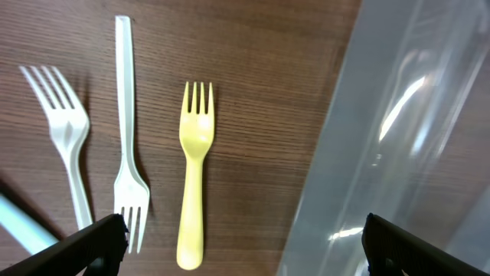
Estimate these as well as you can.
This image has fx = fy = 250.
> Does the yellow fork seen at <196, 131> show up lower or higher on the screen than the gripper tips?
Higher.
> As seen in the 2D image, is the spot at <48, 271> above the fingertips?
No.
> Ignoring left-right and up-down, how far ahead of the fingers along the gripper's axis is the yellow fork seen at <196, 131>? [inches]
3.8 in.
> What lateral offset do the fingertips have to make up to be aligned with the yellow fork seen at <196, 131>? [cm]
Left by 3.6 cm.
